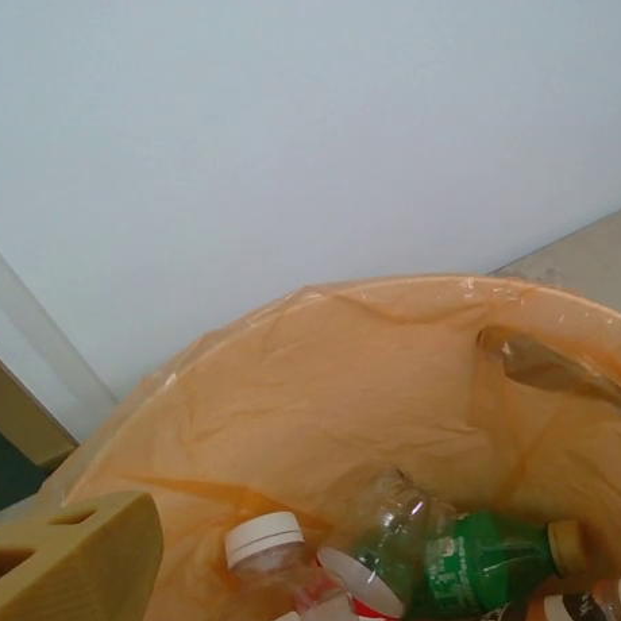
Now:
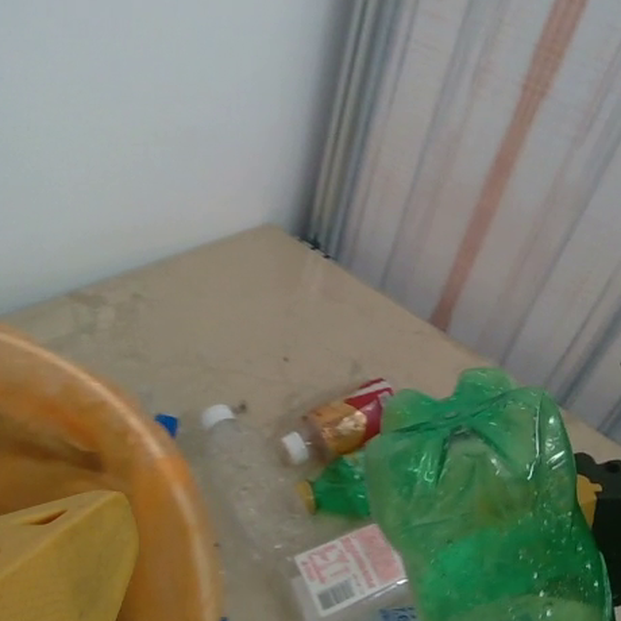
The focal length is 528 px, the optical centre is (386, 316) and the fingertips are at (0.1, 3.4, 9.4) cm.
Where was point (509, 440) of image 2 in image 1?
out of view
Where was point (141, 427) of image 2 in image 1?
out of view
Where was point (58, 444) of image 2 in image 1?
[613, 387]
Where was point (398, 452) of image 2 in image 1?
out of view
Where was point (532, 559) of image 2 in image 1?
out of view
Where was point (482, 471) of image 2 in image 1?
out of view
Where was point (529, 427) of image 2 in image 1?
out of view
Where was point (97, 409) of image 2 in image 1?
out of view
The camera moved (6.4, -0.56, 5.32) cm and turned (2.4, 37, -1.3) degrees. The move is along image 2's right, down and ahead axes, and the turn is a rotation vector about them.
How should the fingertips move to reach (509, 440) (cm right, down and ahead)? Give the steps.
Match in image 1: out of view, so can't triangulate
Estimated depth: about 14.4 cm
Right of the camera = (x - centre x) * depth / focal length = (509 - 386) * 14.4 / 528 = 3.4 cm
Down from the camera = (y - centre y) * depth / focal length = (440 - 316) * 14.4 / 528 = 3.4 cm
From the fingertips = (right, down, depth) - fingertips = (3.4, 3.4, 14.4) - (0.1, 3.4, 9.4) = (3.3, 0.0, 5.0) cm
If I closed now, would that point be between the fingertips? no
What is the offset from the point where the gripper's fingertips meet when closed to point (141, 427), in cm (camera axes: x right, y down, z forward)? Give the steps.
Match in image 1: out of view, so can't triangulate
Estimated depth: about 17.8 cm
Right of the camera = (x - centre x) * depth / focal length = (141 - 386) * 17.8 / 528 = -8.3 cm
Down from the camera = (y - centre y) * depth / focal length = (427 - 316) * 17.8 / 528 = 3.7 cm
From the fingertips = (right, down, depth) - fingertips = (-8.3, 3.7, 17.8) - (0.1, 3.4, 9.4) = (-8.4, 0.3, 8.4) cm
If I closed now, would that point be between the fingertips? no
